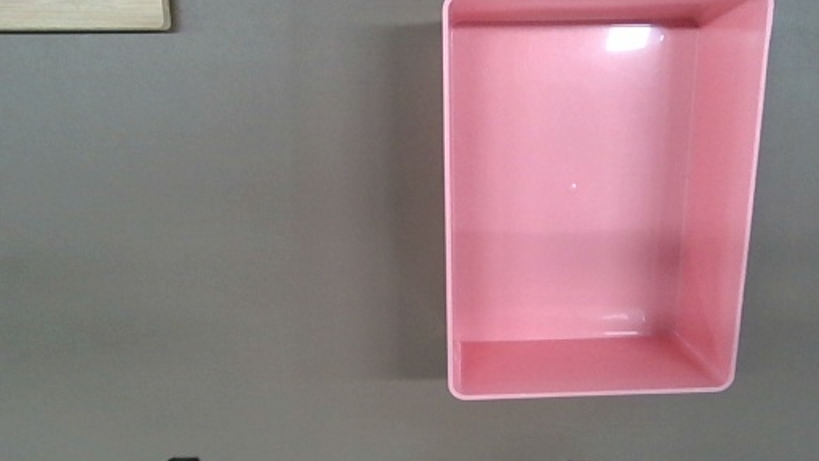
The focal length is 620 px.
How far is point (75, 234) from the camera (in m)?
0.576
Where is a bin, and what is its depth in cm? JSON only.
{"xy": [725, 181], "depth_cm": 51.3}
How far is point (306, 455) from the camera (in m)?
0.638
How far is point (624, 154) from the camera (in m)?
0.568
